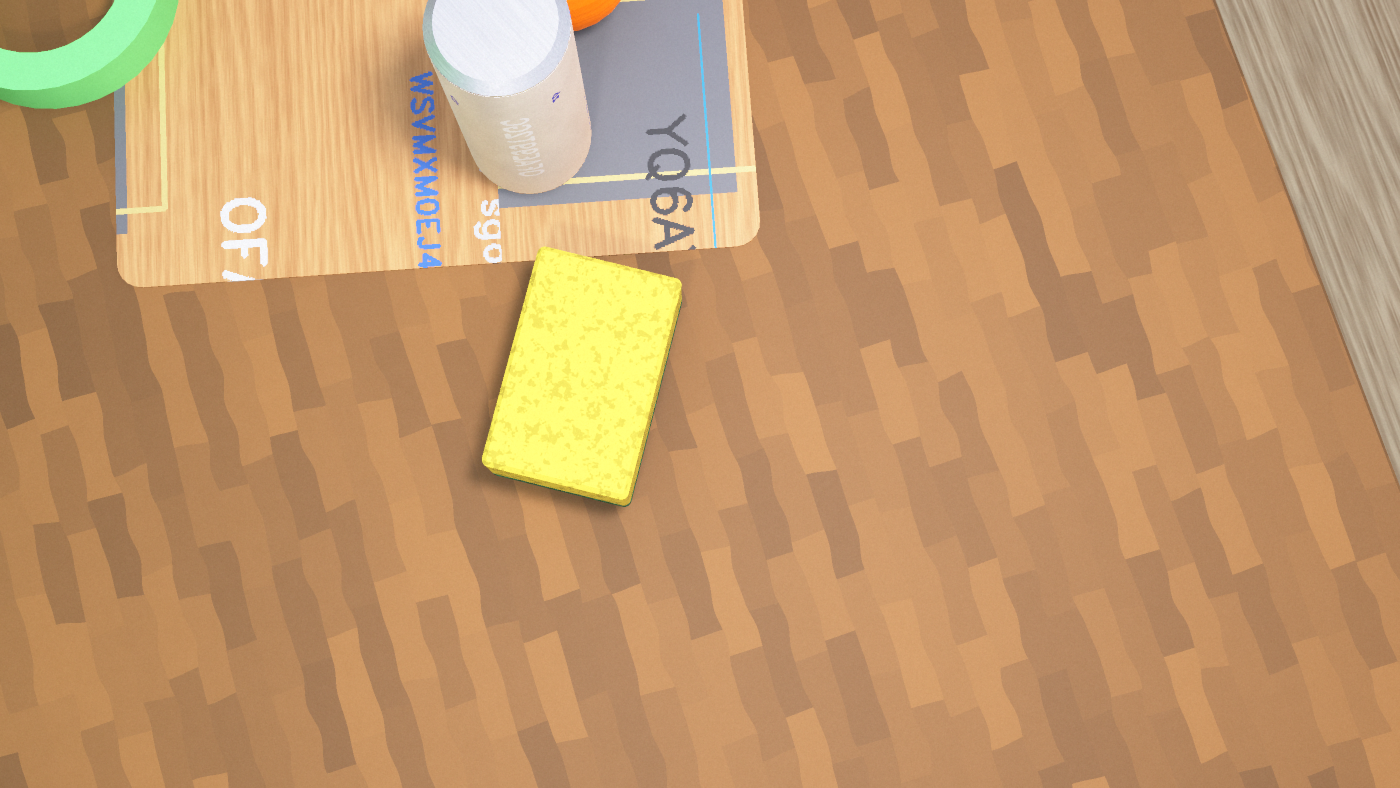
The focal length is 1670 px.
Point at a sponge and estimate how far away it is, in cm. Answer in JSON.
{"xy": [583, 376], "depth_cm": 67.3}
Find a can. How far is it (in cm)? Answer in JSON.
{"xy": [512, 87], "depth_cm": 59.1}
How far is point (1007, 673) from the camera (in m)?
0.691
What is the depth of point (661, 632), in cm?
69.3
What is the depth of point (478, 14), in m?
0.593
